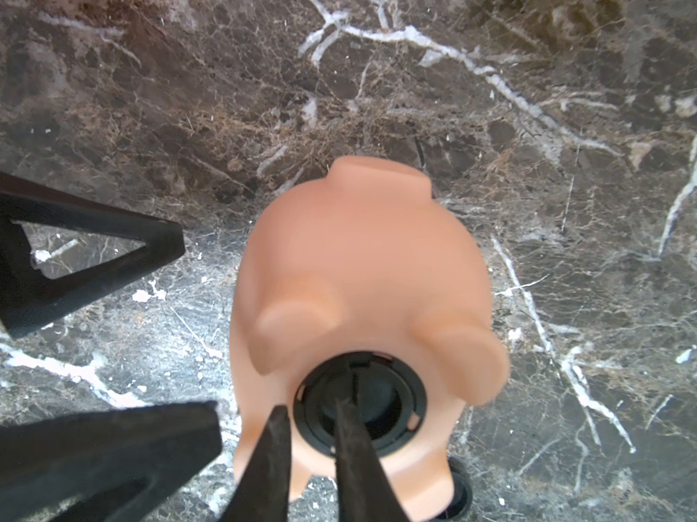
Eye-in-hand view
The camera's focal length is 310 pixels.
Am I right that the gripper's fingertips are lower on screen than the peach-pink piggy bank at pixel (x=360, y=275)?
Yes.
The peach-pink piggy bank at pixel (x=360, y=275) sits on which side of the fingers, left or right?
Right.
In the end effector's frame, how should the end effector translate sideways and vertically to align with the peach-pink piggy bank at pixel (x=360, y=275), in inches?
0.5 inches right / 1.6 inches up.
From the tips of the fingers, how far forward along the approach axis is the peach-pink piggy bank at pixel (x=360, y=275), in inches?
0.5 inches.
